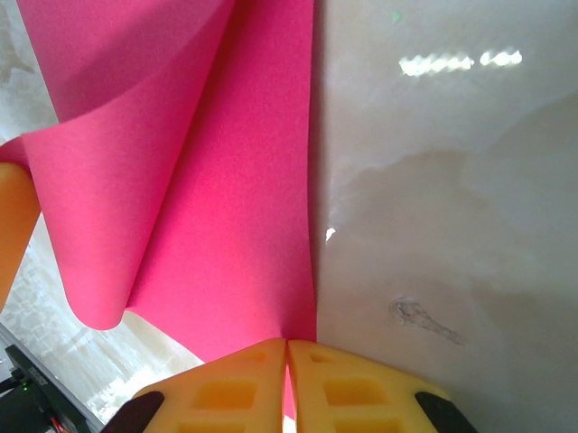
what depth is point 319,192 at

66 millimetres

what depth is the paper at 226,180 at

78 millimetres

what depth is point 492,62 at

43 millimetres

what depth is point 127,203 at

89 millimetres

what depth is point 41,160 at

85 millimetres

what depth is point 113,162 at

80 millimetres

